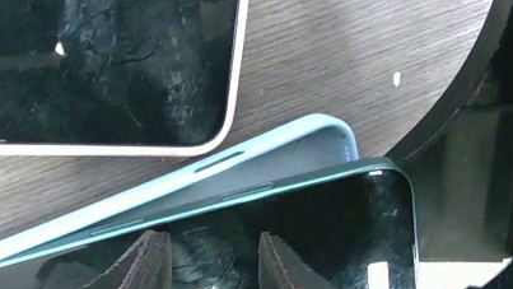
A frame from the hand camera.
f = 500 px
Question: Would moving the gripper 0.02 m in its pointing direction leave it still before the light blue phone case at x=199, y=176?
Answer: Yes

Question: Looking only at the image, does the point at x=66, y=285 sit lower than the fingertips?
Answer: Yes.

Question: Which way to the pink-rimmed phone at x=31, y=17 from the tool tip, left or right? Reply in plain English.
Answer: I'd say left.

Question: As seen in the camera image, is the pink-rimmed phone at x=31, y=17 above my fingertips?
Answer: Yes.

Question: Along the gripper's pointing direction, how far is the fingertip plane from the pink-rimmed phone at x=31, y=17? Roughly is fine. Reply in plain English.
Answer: Around 0.04 m forward.

